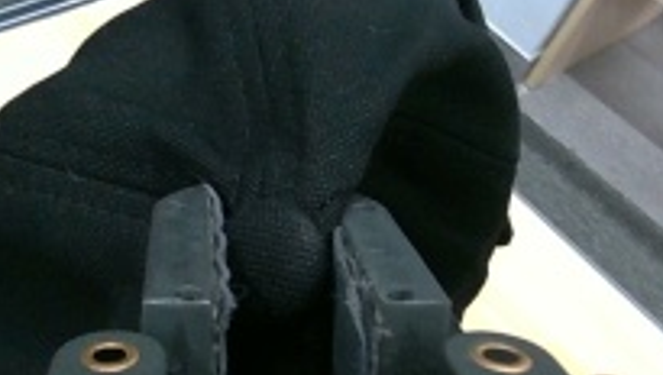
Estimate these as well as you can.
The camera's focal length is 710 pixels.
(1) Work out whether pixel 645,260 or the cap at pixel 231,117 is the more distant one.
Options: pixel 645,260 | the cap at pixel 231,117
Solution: pixel 645,260
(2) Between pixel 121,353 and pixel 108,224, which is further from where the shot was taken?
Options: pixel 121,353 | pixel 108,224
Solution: pixel 108,224
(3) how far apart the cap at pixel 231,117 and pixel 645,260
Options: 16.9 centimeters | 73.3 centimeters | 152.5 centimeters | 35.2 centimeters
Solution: 152.5 centimeters
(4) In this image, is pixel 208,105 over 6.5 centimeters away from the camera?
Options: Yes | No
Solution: Yes
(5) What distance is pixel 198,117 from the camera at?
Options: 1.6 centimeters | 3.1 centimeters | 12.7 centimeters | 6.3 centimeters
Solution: 12.7 centimeters
